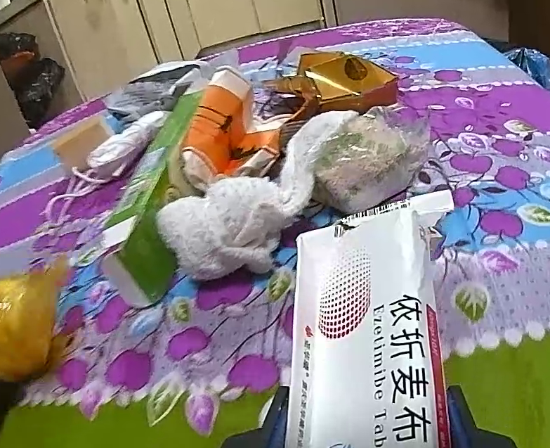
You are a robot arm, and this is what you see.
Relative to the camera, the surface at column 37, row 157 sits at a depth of 442 millimeters.
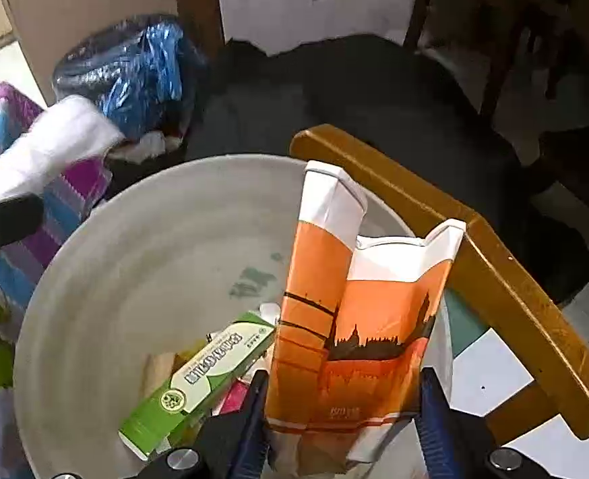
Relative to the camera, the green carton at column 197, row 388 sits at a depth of 314 millimeters.
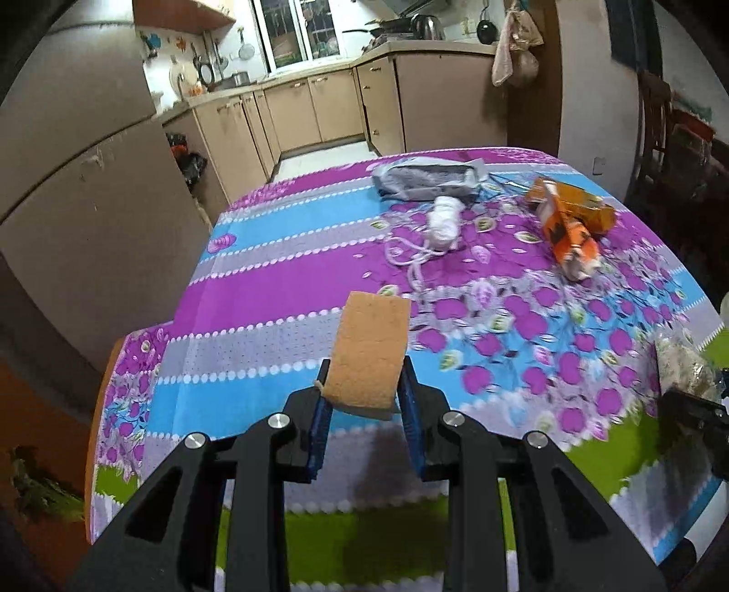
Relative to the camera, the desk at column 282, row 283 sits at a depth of 241 millimeters.
